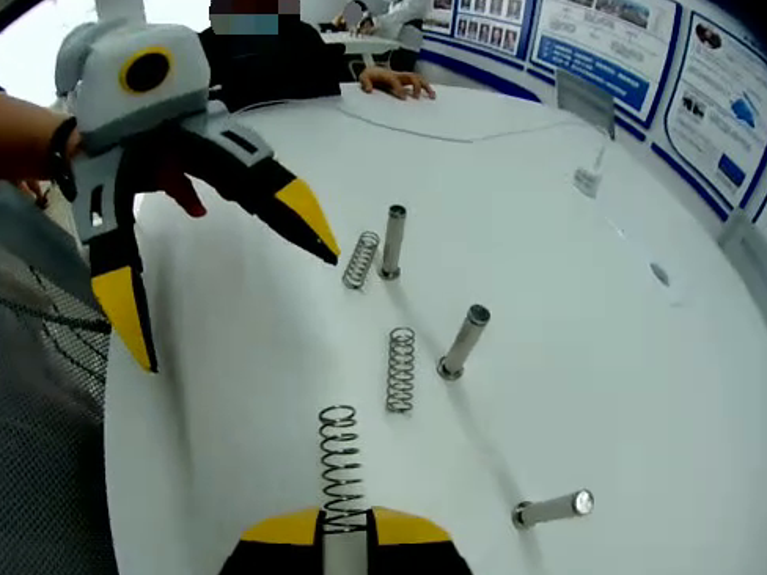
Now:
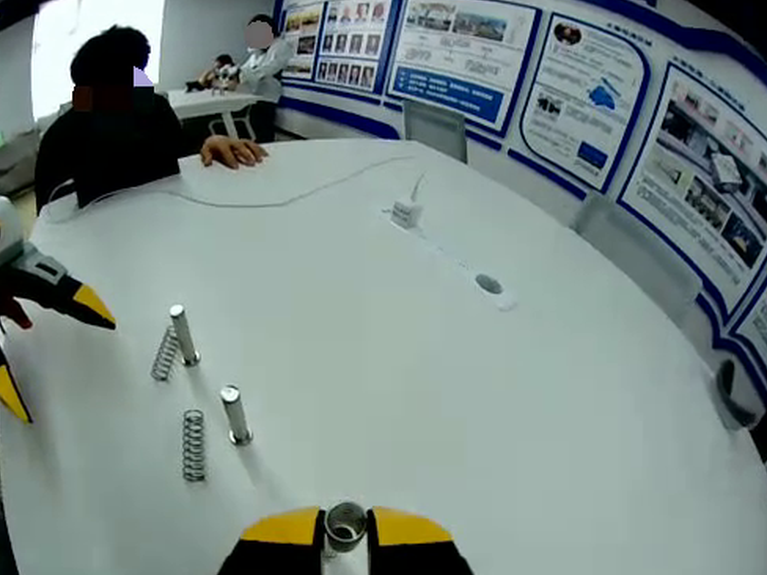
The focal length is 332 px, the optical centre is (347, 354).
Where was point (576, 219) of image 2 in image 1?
[722, 232]
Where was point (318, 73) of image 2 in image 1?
[457, 29]
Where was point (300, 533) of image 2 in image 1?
on the gripper
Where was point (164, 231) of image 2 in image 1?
[339, 143]
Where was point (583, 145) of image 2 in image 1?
[724, 157]
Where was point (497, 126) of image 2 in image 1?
[642, 116]
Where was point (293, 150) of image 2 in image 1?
[459, 93]
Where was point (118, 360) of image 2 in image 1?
[296, 260]
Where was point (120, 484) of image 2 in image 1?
[289, 403]
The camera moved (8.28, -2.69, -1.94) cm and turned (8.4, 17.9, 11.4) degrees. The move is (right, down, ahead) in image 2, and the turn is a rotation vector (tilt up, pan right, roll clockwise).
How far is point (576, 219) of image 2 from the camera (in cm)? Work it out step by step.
Same point in image 1: (722, 232)
Lens distortion: too large to triangulate
Depth ≈ 71.5 cm
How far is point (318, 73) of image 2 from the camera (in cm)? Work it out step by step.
Same point in image 1: (457, 29)
Lens distortion: too large to triangulate
Depth ≈ 261.4 cm
